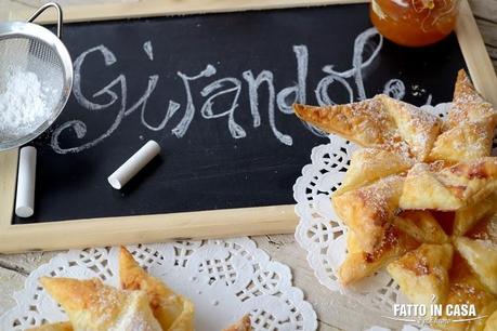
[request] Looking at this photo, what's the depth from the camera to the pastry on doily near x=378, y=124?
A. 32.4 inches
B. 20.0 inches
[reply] A
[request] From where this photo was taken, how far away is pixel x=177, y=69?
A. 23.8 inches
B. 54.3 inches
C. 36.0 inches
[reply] C
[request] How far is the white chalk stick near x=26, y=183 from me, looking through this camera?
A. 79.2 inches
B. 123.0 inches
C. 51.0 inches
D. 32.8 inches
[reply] D
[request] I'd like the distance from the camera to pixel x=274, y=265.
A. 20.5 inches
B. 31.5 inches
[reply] B
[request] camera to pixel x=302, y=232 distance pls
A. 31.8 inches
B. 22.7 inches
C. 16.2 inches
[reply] A
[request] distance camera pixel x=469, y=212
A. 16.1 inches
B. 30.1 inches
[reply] B
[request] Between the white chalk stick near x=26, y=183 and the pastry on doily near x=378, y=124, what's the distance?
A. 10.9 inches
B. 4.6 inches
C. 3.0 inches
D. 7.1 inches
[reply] A
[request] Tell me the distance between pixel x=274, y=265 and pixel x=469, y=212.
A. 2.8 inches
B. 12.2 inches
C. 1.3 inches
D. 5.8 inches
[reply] D
